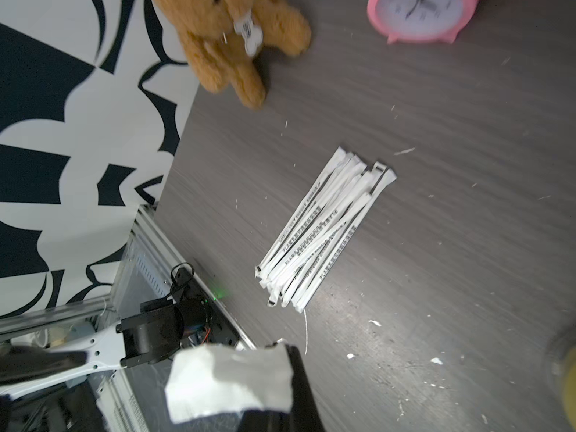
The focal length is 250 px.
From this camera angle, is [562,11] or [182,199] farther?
[182,199]

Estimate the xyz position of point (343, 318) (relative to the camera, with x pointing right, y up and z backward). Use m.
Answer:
(0.080, -0.138, -0.356)

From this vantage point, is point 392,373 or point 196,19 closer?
point 196,19

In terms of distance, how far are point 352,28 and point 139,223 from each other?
24.00 inches

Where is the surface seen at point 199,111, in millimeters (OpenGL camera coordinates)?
(-188, 205, -520)

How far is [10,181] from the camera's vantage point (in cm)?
42.4

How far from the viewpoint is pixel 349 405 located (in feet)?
1.154

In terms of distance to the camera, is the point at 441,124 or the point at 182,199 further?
the point at 182,199

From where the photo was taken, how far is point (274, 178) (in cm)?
41.9

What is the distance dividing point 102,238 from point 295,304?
1.714ft

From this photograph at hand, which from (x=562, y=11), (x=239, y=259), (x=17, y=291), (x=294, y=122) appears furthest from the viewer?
(x=17, y=291)

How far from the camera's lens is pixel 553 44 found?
0.248 meters

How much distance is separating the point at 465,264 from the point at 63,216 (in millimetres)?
716

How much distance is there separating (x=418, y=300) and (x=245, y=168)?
33.3 cm

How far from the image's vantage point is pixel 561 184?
0.804ft

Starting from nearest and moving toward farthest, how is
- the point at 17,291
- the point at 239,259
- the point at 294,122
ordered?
the point at 294,122
the point at 239,259
the point at 17,291

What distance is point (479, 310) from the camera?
27.7cm

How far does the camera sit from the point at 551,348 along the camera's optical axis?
0.812ft

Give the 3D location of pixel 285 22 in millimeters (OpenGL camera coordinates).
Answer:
(-4, 255, -352)

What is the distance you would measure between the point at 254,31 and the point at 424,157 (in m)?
0.273

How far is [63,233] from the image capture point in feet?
1.744

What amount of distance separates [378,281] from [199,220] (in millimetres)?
366

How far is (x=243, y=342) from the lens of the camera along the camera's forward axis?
1.486ft
